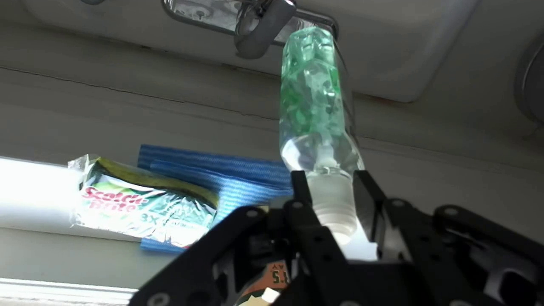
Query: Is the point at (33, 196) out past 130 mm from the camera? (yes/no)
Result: yes
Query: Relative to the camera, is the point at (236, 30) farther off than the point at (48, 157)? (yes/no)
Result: yes
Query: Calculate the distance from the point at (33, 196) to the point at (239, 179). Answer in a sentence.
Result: The Euclidean distance from the point at (33, 196) to the point at (239, 179) measures 203 mm.
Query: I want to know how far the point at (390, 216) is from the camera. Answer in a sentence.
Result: In this image, the depth of the point at (390, 216) is roughly 117 mm.
